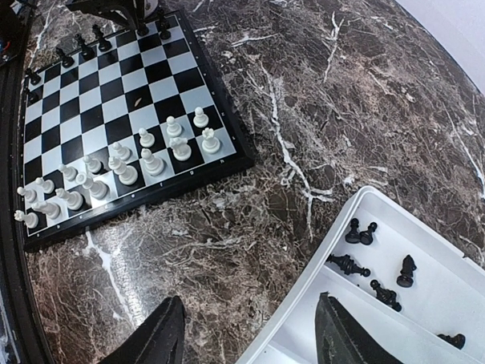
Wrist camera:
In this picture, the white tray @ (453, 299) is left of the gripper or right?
Right
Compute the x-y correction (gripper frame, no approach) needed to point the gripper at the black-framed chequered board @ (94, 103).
191 mm left / 36 mm up
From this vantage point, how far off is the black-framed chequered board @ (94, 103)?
296 mm
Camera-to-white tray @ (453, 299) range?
222 mm
